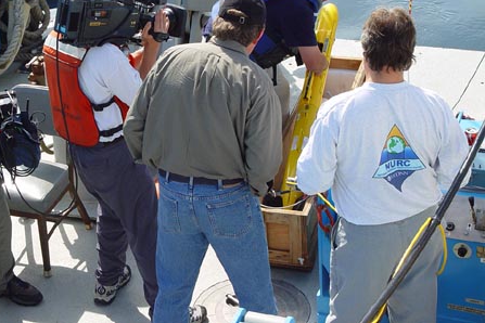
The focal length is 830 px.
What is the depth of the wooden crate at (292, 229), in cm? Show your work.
Edge pixels: (307, 197), (307, 270)
Real size ≈ 34.8 cm
Size in pixels = 270 - 197 = 73 px
Depth = focal length * real size / size in pixels = 830 * 34.8 / 73 = 395.7 cm
